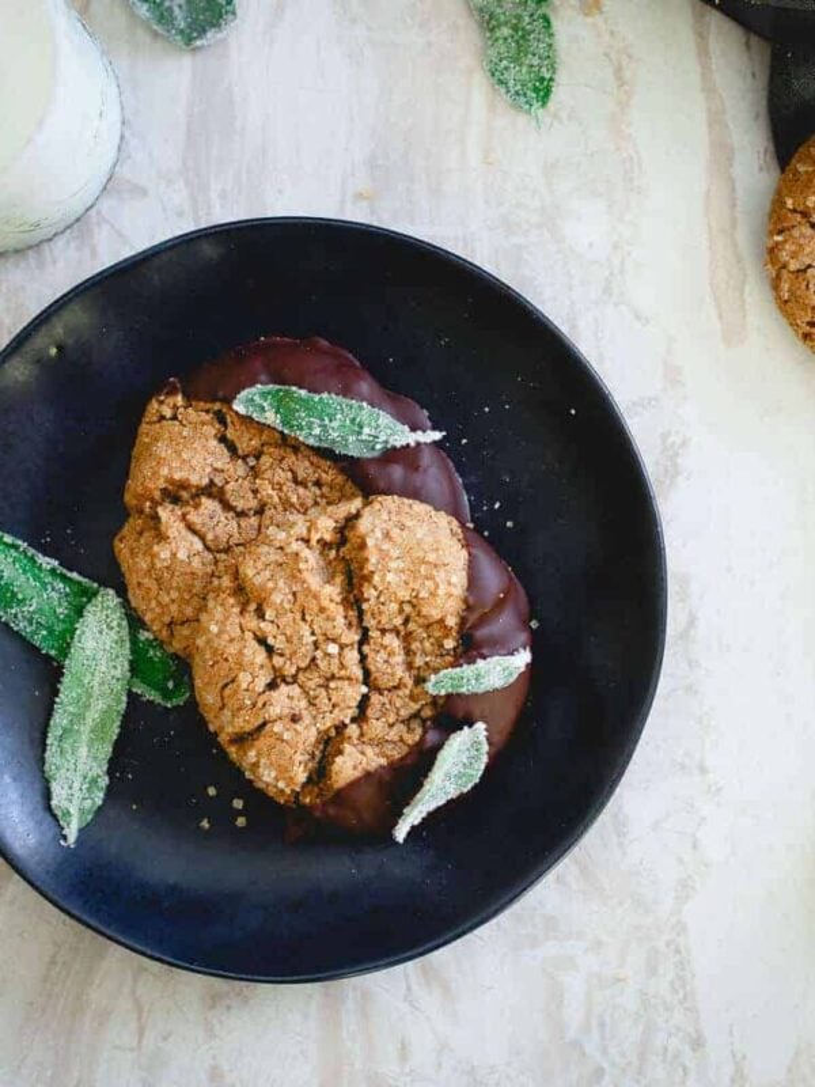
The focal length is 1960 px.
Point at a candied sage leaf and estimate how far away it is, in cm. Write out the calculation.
Location: (88, 714)
Opposite edges: (67, 844), (110, 591)
Size in pixels = √((110 − 67)² + (844 − 591)²) = 257 px
Real size ≈ 5.7 cm
Distance from the camera = focal length × real size / size in pixels = 1960 × 5.7 / 257 = 43.5 cm
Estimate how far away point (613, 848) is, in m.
0.458
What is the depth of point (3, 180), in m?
0.415
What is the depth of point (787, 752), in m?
0.462
